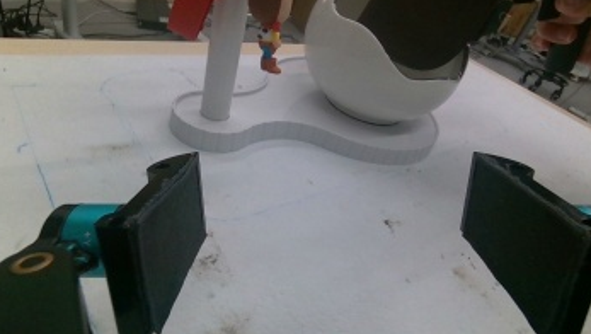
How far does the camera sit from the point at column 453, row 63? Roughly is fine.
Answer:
29 centimetres
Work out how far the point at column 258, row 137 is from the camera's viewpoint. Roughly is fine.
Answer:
27 centimetres
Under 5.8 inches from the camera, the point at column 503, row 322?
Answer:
no
